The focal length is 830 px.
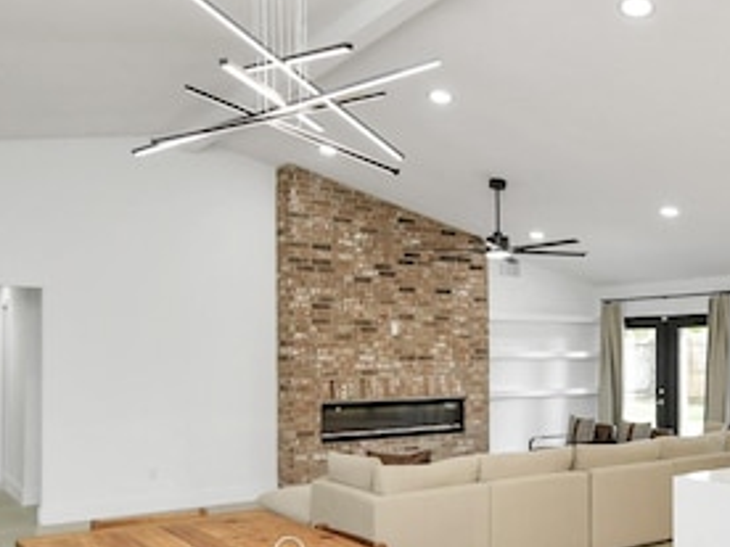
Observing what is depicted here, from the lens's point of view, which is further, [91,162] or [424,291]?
[424,291]

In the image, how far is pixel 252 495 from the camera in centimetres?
808

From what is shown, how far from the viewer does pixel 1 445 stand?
31.4 feet

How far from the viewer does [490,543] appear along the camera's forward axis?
5.06 m

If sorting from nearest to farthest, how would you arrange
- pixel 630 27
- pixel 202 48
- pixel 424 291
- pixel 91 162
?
1. pixel 630 27
2. pixel 202 48
3. pixel 91 162
4. pixel 424 291

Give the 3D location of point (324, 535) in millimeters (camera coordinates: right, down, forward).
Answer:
(-147, 989, 3085)

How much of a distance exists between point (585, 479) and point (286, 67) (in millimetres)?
3781

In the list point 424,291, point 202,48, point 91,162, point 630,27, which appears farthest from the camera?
point 424,291

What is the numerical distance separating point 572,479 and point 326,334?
12.1ft

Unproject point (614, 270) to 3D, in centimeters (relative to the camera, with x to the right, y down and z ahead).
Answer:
(306, -2, 987)

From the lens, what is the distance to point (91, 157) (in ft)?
25.4

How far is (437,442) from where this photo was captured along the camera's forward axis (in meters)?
9.10

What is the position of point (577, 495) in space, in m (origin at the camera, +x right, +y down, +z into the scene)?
(1.44, 1.50, 5.38)

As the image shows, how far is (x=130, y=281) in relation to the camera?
25.5 feet

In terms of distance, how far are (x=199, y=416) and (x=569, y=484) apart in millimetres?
3868

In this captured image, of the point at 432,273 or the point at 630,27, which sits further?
the point at 432,273

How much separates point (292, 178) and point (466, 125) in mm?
2468

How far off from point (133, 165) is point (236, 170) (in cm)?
96

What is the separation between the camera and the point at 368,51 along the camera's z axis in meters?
5.64

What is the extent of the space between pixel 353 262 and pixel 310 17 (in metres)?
4.02

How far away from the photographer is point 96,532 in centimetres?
321

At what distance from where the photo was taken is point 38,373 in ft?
24.9

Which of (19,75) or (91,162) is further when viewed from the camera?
(91,162)
